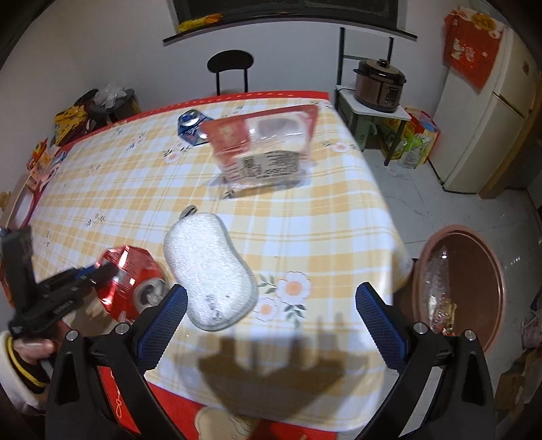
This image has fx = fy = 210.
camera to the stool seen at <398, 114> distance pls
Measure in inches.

35.3 inches.

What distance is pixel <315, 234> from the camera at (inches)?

9.6 inches.

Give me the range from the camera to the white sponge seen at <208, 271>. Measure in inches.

8.9 inches.

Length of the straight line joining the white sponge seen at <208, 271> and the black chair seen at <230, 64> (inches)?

39.5 inches.

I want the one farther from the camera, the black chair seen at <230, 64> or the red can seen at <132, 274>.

The black chair.

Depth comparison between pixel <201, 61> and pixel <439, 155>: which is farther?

Pixel <439, 155>.

